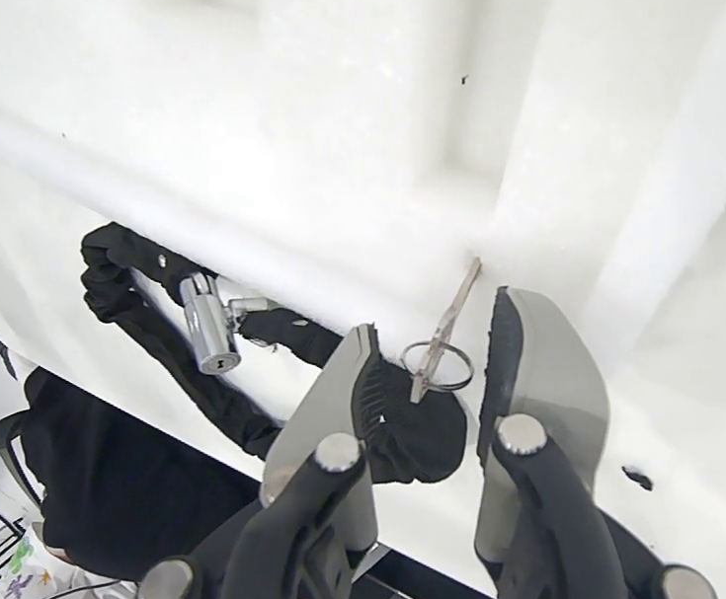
Question: Find the distance between the key at <461, 291> and the camera. Answer in a sentence.
Answer: The key at <461, 291> has a depth from the camera of 13.2cm.

Question: From this vantage point, how far off is point <129, 89>? Answer in a sentence.
Answer: Relative to the camera, point <129, 89> sits at a depth of 17.2cm.

Question: Checking: how far is point <648, 13> from my camera right now? Answer in a sentence.
Answer: The distance from the camera to point <648, 13> comes out to 8.1cm.

Question: Going by depth from the camera, is point <168, 486> the nearer one relative to point <418, 7>? Answer yes or no.
Answer: No

